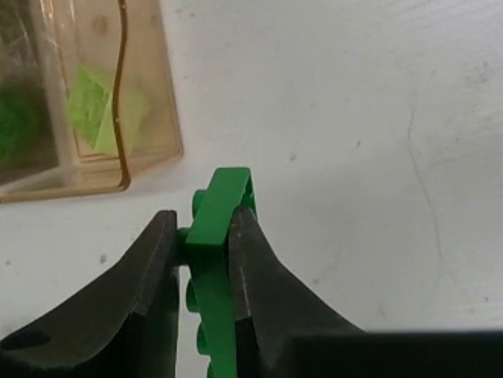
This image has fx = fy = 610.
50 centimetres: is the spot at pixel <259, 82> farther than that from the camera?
No.
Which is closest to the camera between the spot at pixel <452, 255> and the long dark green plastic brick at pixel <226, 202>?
It looks like the long dark green plastic brick at pixel <226, 202> is nearer.
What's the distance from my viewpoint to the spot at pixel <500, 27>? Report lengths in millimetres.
Maybe 253 millimetres.
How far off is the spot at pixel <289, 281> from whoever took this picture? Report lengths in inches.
Looks like 3.9 inches.
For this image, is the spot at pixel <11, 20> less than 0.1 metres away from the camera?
No.
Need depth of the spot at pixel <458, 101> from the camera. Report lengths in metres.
I'd estimate 0.266 metres.
